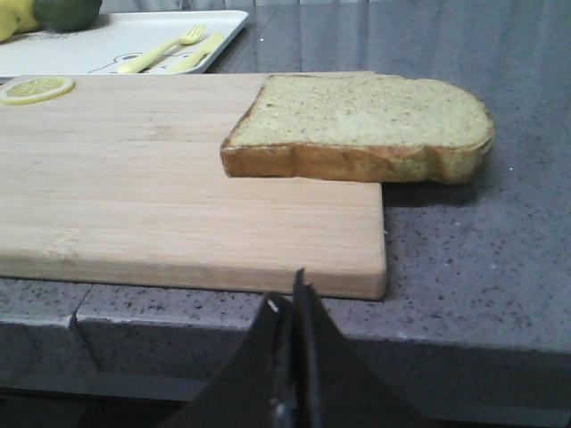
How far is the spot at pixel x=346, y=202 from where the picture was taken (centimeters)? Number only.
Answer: 21.6
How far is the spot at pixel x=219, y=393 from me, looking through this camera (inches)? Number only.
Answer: 2.8
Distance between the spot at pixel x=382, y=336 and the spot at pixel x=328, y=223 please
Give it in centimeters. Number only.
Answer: 5.7
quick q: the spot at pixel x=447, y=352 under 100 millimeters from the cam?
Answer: No.
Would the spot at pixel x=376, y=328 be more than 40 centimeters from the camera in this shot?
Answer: No.
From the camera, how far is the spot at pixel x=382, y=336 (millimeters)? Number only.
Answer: 169
